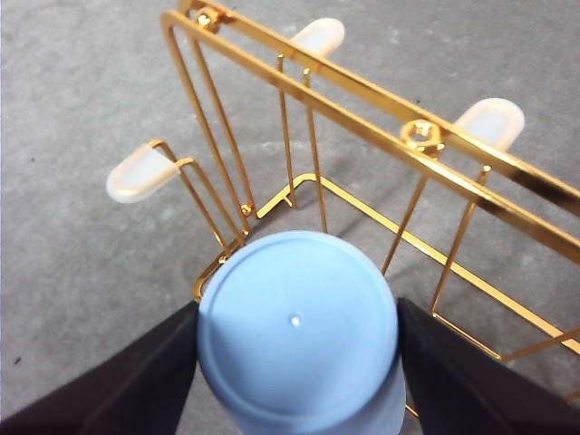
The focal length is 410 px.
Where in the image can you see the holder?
(362, 101)

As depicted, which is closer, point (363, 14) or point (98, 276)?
point (98, 276)

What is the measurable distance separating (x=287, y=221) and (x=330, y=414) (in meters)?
0.201

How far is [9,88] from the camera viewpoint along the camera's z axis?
1.374ft

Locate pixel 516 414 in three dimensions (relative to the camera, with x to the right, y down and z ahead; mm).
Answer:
(36, 33, 68)

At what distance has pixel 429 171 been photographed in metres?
0.103

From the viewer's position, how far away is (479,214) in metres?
0.281

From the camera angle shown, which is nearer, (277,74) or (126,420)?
(126,420)

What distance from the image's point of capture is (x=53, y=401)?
2.86 inches

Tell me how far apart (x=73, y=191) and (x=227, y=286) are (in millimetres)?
275

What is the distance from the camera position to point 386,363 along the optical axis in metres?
0.105

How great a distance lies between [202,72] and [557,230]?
6.17 inches

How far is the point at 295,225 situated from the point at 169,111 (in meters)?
0.171

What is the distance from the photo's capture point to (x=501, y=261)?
263 millimetres

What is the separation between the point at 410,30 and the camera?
384 mm

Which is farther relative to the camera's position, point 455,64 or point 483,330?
point 455,64

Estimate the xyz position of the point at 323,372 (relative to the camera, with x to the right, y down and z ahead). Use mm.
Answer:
(7, 41, 107)

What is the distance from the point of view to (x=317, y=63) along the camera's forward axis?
0.128 m
